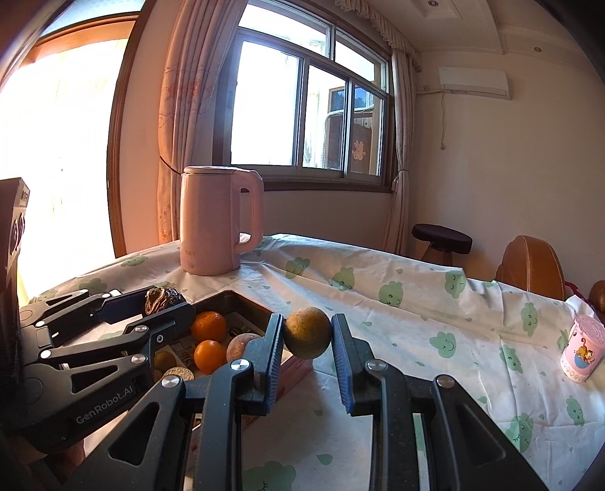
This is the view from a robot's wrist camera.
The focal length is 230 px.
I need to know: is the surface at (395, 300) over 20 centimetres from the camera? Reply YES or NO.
YES
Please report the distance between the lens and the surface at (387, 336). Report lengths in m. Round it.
0.30 metres, roughly.
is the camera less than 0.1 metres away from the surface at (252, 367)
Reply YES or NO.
YES
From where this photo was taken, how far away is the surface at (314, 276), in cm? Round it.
Depth: 43 centimetres.
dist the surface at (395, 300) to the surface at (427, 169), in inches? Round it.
About 92 inches, straight-line.
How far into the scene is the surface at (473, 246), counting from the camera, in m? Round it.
The surface at (473, 246) sits about 1.92 metres away.
